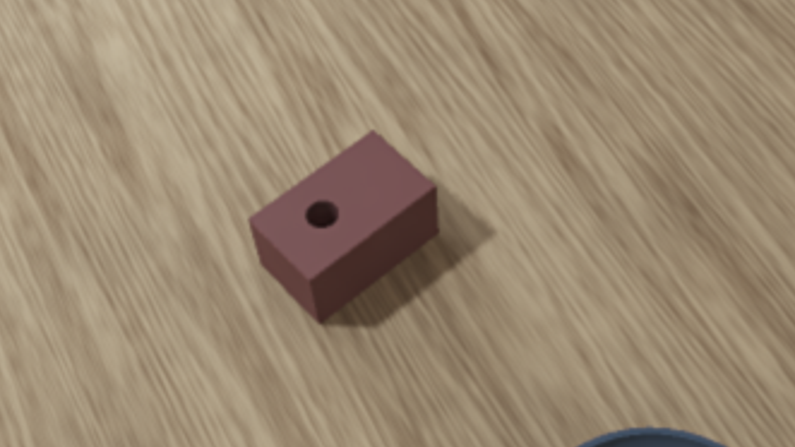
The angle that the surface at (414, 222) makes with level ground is 90°.
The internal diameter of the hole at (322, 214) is 0.6 inches.
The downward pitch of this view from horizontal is 57°.
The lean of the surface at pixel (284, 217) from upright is 90°.
